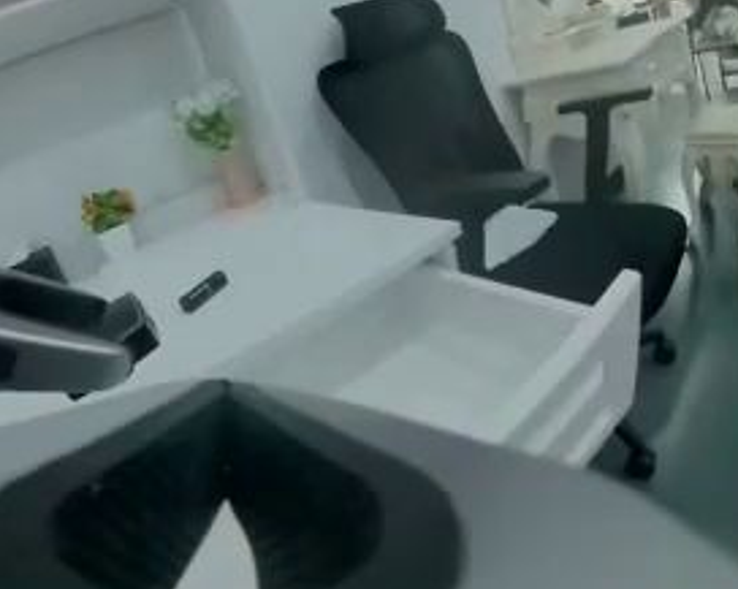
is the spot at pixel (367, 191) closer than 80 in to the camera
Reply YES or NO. YES
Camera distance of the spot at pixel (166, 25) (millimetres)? 698 mm
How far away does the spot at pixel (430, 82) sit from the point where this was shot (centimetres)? 103.4 cm
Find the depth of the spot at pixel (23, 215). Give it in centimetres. 63.4 cm
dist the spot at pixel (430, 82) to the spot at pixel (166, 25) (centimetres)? 70.3 cm
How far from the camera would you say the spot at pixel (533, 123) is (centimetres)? 143.6 cm
